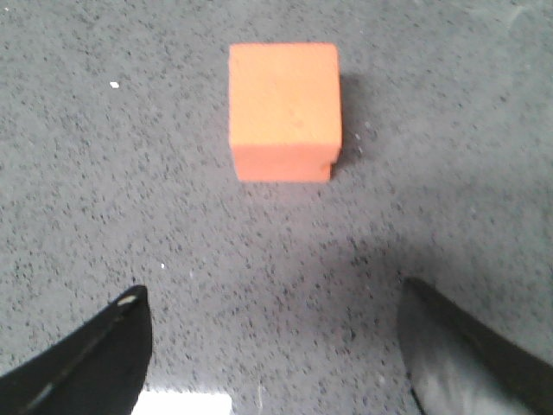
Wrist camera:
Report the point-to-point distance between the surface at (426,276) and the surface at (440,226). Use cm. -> It comes to 3.2 cm.
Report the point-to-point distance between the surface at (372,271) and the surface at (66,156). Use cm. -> It comes to 20.6 cm.
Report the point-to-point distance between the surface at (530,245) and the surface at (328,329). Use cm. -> It comes to 13.1 cm.
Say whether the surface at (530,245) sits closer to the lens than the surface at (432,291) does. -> No.
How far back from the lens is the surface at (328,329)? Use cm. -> About 24.1 cm.
